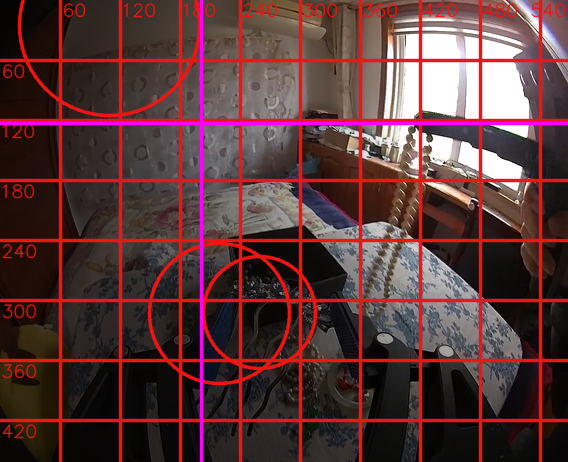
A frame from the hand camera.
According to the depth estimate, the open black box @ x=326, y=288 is 262 mm from the camera.
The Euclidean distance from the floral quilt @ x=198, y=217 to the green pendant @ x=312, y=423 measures 1092 mm.
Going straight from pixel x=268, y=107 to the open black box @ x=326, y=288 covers 2125 mm.
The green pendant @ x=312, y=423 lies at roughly 157 mm from the camera.
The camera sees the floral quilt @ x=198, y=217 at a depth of 1090 mm.
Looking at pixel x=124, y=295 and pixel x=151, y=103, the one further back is pixel x=151, y=103.
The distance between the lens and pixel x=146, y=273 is 315 mm.
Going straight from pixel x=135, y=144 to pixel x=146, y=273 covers 1836 mm.
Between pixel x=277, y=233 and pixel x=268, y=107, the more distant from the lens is pixel x=268, y=107.
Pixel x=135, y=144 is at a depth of 1474 mm.
